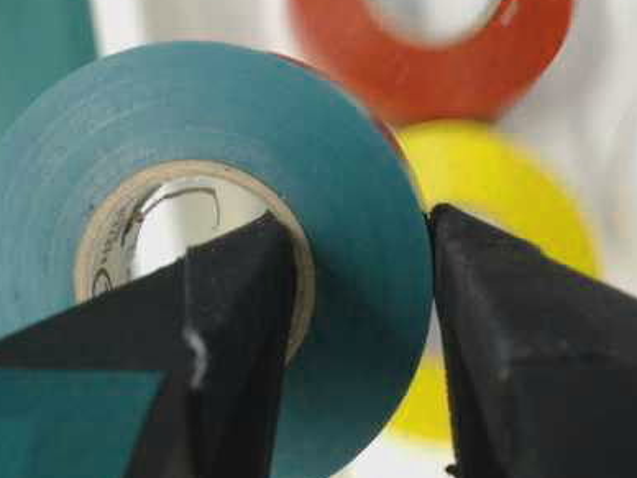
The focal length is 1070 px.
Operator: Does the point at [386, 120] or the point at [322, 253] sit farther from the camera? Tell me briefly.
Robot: The point at [386, 120].
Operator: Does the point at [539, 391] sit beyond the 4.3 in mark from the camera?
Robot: No.
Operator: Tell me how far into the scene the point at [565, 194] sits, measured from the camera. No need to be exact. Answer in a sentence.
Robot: It's roughly 10 in from the lens.
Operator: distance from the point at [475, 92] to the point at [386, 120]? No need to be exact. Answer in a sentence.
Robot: My estimate is 1 in.
